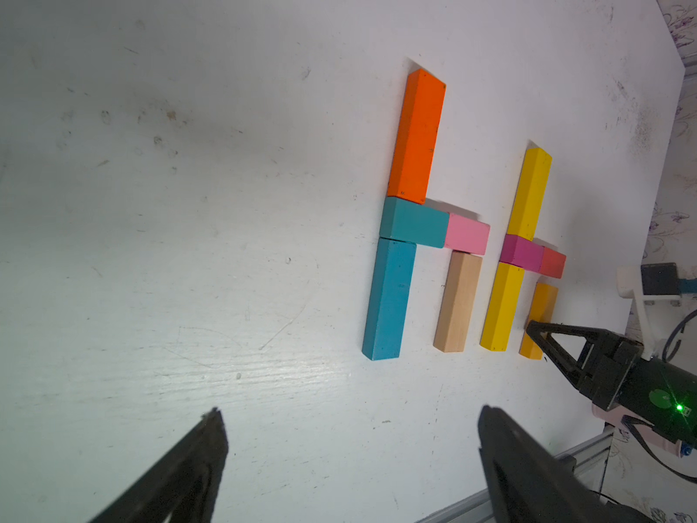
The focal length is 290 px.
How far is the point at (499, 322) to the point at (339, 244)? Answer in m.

Measured in 3D, the distance from the point at (499, 322) to the point at (339, 244) is 0.211m.

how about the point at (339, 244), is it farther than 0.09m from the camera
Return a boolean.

true

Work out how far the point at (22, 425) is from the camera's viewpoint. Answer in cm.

From the viewpoint of this photo, the point at (22, 425) is 14.5cm away.

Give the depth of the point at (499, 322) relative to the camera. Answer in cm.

The point at (499, 322) sits 31.2cm from the camera.

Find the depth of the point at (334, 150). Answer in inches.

The depth of the point at (334, 150) is 7.9in.

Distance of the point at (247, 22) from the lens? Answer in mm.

The range from the camera to the point at (247, 22) is 163mm.

